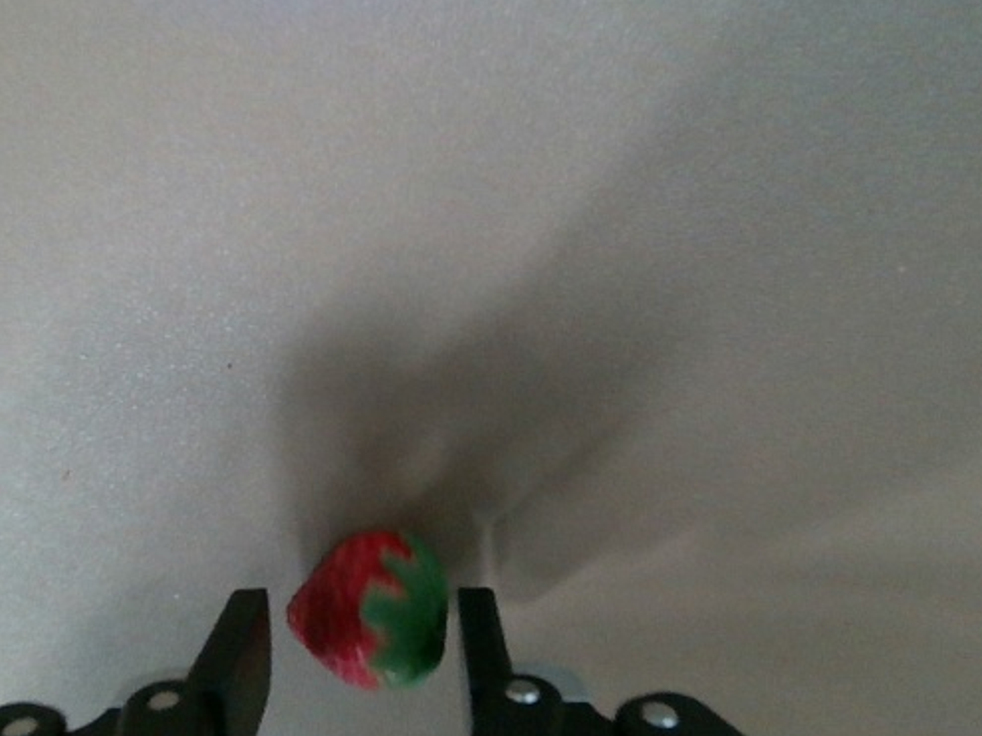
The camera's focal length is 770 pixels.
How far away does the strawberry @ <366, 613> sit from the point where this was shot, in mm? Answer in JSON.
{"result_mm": 150}
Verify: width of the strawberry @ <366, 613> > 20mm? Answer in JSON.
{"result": true}
